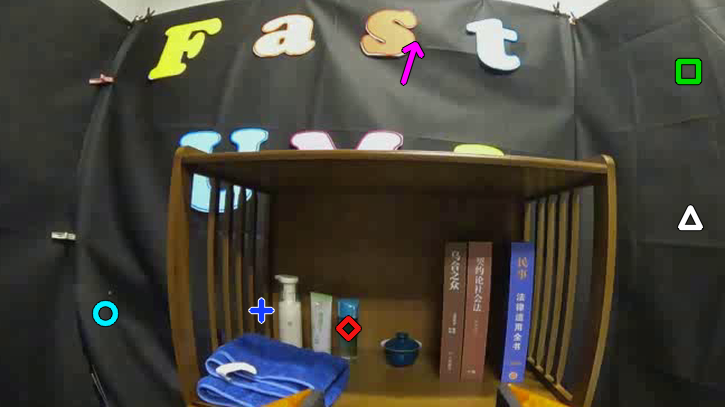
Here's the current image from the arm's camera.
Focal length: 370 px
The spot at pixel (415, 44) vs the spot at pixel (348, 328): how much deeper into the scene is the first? 0.629 metres
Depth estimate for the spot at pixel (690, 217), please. 0.635 metres
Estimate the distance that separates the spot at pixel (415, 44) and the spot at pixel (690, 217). 1.131 metres
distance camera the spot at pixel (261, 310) 0.696 metres
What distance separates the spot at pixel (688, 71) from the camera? 0.668 metres
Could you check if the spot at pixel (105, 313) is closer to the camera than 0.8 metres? no
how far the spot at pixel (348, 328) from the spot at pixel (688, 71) 1.196 metres
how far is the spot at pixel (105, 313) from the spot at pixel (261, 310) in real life 0.909 metres
